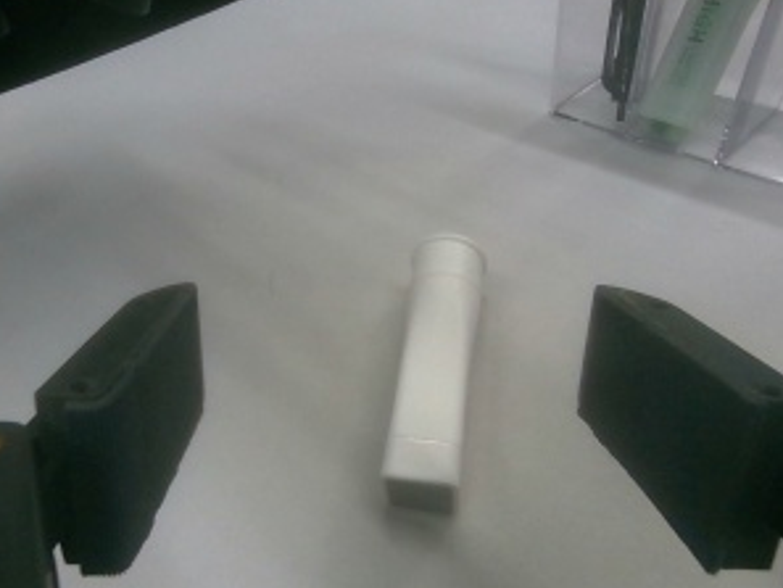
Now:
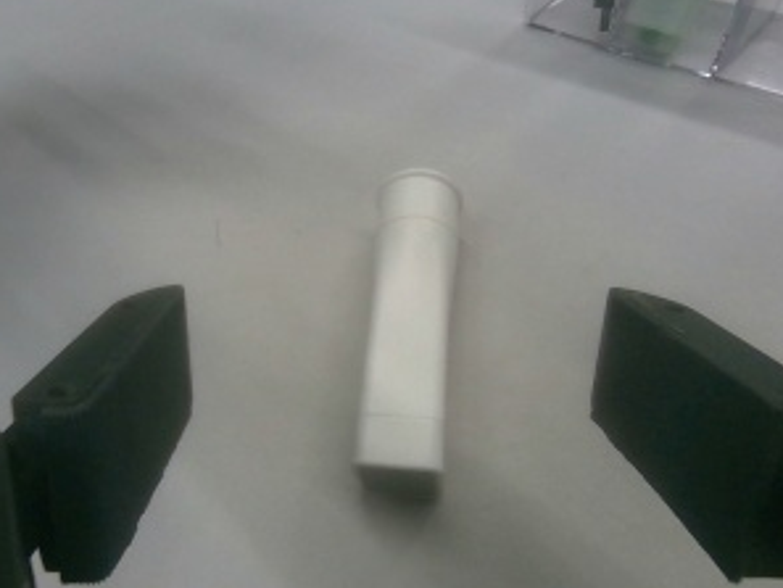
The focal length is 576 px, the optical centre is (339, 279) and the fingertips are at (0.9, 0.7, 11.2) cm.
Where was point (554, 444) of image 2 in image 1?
[562, 472]
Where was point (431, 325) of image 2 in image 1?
[453, 364]
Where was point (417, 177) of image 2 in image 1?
[447, 241]
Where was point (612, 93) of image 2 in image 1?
[627, 175]
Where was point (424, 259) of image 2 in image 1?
[450, 309]
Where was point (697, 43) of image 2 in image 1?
[703, 134]
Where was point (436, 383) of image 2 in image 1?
[456, 412]
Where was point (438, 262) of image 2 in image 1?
[463, 313]
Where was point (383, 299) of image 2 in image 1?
[413, 341]
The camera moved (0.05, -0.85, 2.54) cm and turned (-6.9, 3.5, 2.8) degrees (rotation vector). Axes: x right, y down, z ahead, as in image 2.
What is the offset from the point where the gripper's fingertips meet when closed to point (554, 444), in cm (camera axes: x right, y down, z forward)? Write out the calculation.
Same point in image 1: (562, 472)
Lens distortion: small
Without the rotation = (562, 472) rotated by (6.9, -3.5, -2.8) degrees = (523, 385)
Parallax in y = 385 − 444 = -59 px
Pixels from centre = 385 − 279 = 106 px
Depth = (focal length × move down − pixels from centre × move ahead) / parallax = (576 × (-0.85) − 106 × 2.54) / (-59) = (-489.6 − 269.24) / (-59) = -758.84 / (-59) = 12.9 cm
Right of the camera = (x − centre x) × depth / focal length = (554 − 339) × 12.9 / 576 = 4.8 cm
Down from the camera = (y − centre y) × depth / focal length = (444 − 279) × 12.9 / 576 = 3.7 cm
From the fingertips = (right, down, depth) − fingertips = (4.8, 3.7, 12.9) − (0.9, 0.7, 11.2) = (3.9, 3.0, 1.7) cm
Between the fingers? no
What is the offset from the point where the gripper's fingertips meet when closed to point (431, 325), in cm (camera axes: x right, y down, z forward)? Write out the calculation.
Same point in image 1: (453, 364)
Lens distortion: small
Without the rotation = (453, 364) rotated by (6.9, -3.5, -2.8) degrees = (418, 289)
Parallax in y = 289 − 325 = -36 px
Pixels from centre = 289 − 279 = 10 px
Depth = (focal length × move down − pixels from centre × move ahead) / parallax = (576 × (-0.85) − 10 × 2.54) / (-36) = (-489.6 − 25.4) / (-36) = -515 / (-36) = 14.3 cm
Right of the camera = (x − centre x) × depth / focal length = (431 − 339) × 14.3 / 576 = 2.3 cm
Down from the camera = (y − centre y) × depth / focal length = (325 − 279) × 14.3 / 576 = 1.1 cm
From the fingertips = (right, down, depth) − fingertips = (2.3, 1.1, 14.3) − (0.9, 0.7, 11.2) = (1.4, 0.4, 3.1) cm
Between the fingers? no
